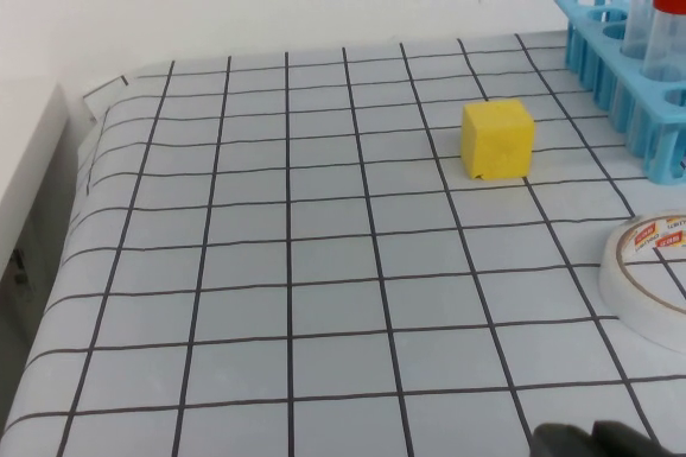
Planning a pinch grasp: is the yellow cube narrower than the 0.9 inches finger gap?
No
